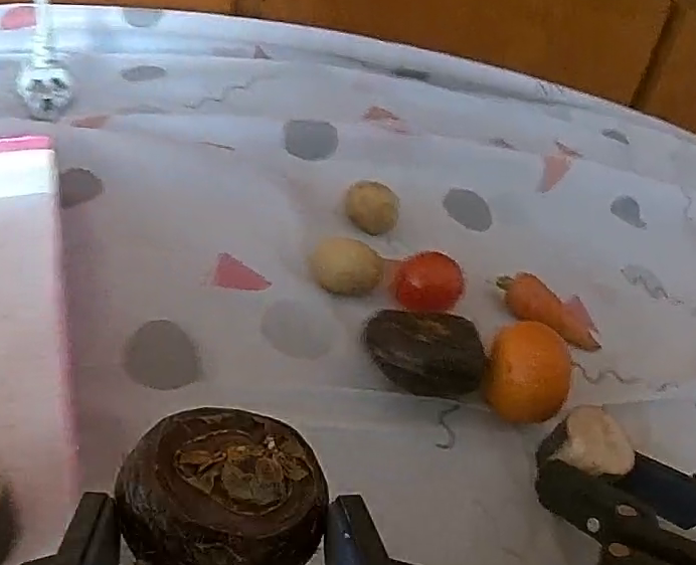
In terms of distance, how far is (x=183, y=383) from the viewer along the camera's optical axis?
7.96 inches

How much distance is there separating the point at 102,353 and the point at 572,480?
0.17 metres

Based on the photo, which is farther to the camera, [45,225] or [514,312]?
[514,312]

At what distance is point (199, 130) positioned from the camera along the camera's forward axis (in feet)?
1.06

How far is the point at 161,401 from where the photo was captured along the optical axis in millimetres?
195

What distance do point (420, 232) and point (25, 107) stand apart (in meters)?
0.24

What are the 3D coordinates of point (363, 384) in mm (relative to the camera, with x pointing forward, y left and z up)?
(232, -6, -38)

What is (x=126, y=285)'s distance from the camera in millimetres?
234

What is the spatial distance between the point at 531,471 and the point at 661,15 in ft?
1.58

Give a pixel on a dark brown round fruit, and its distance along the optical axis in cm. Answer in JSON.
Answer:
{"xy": [222, 508], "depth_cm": 10.5}

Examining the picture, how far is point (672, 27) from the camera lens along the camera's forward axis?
1.647ft

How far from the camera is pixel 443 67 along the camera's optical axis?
0.49 m

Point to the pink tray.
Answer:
(64, 290)

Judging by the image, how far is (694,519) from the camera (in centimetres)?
19.6

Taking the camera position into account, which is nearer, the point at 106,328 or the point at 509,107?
the point at 106,328

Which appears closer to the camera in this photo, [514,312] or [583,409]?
[583,409]

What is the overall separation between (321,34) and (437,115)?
0.11m

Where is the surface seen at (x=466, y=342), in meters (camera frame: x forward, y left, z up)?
(0.231, -0.045, -0.022)

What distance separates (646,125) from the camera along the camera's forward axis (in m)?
0.54
